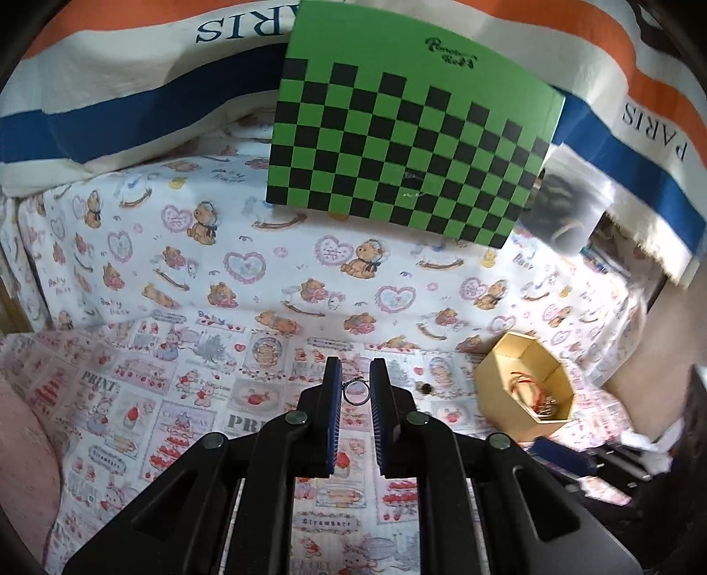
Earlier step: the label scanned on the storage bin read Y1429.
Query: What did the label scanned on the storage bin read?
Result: Y1429
Query: i need the depth for the spot located at column 427, row 388
In cm, please.
Result: 24
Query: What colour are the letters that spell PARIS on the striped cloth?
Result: Dark blue
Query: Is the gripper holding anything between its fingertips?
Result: Yes, it appears to be holding a small, thin silver ring.
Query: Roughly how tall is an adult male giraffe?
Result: About 5 to 5.5 metres
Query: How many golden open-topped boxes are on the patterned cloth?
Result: One
Query: From the viewpoint of this shot, is the spot at column 504, row 431 under 10 cm away?
Result: nope
